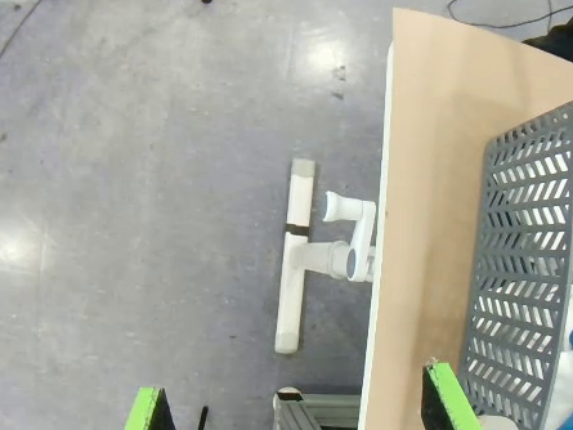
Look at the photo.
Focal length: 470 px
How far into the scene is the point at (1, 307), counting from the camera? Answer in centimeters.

110.5 centimeters.

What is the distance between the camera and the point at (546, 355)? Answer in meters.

Close to 0.258 meters.

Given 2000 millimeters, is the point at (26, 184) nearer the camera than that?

yep

